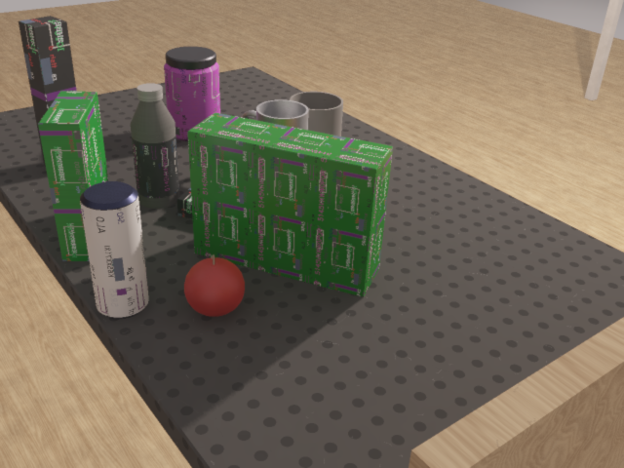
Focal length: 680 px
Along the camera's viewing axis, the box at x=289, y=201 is 71.5 centimetres out.
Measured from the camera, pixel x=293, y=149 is 69.0 centimetres away.
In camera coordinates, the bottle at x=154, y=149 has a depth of 84.6 centimetres.
